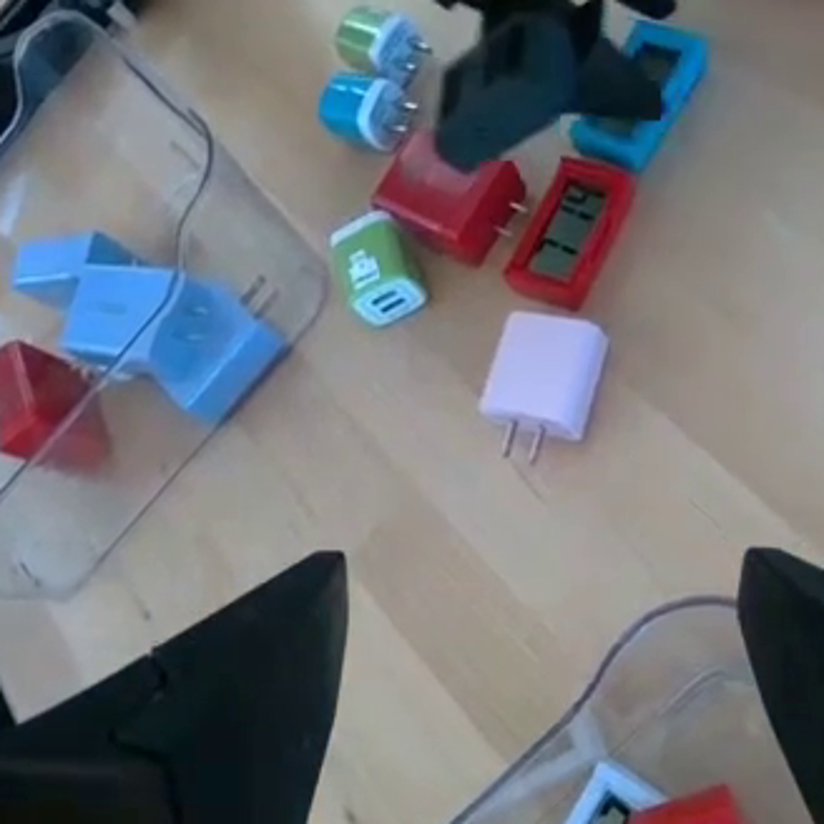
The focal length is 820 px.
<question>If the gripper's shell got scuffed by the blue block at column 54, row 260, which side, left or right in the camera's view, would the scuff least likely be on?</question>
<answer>Right</answer>
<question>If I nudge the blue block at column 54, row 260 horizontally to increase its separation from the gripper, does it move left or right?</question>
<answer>Left</answer>
